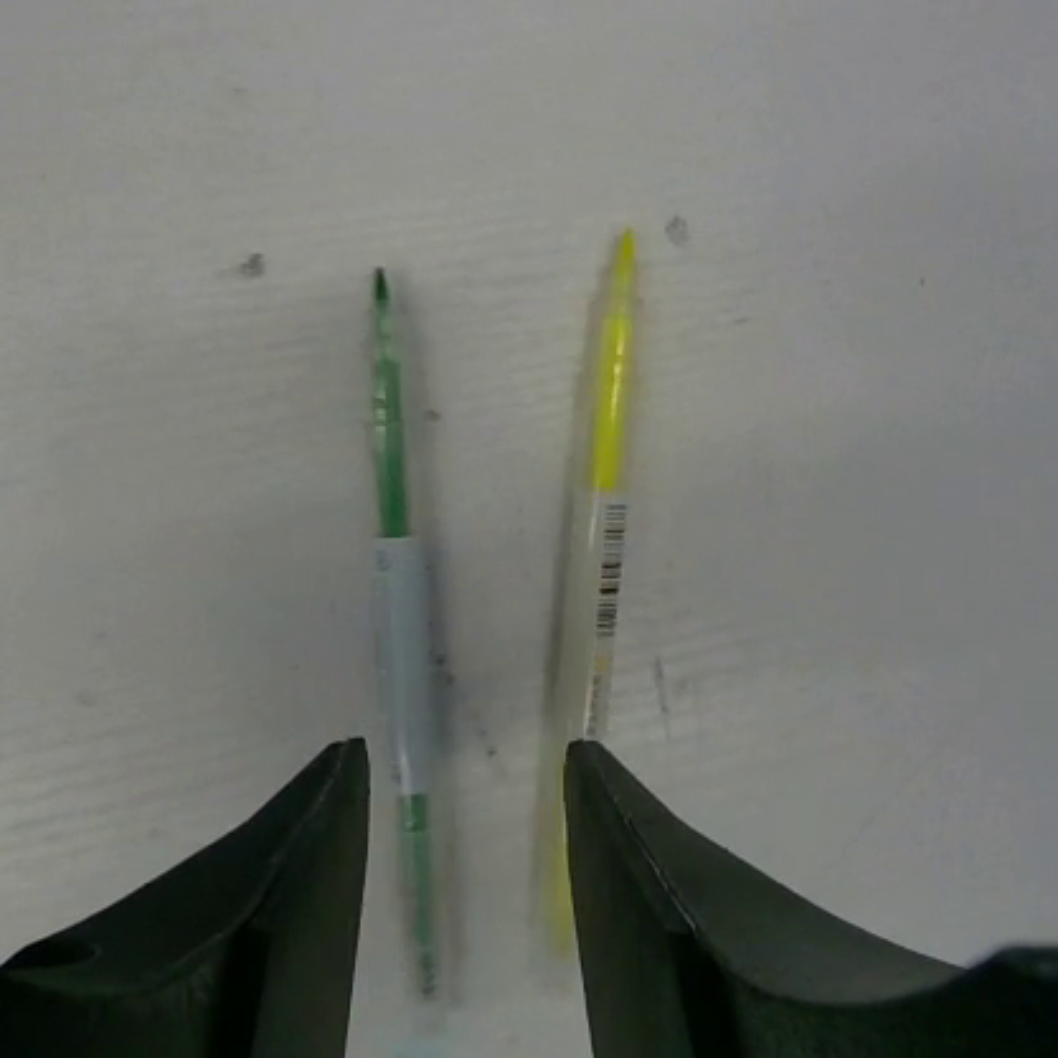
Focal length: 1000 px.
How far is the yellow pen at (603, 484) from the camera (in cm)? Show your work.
Actual size ~ 13.8 cm
Opposite edges: (550, 944), (633, 233)
Size in the image = sqrt((633 - 550)**2 + (944 - 233)**2) = 716 px
Depth = focal length * actual size / size in the image = 1000 * 13.8 / 716 = 19.3 cm
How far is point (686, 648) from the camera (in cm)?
19.2
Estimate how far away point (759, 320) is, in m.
0.182
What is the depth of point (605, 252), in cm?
17.7
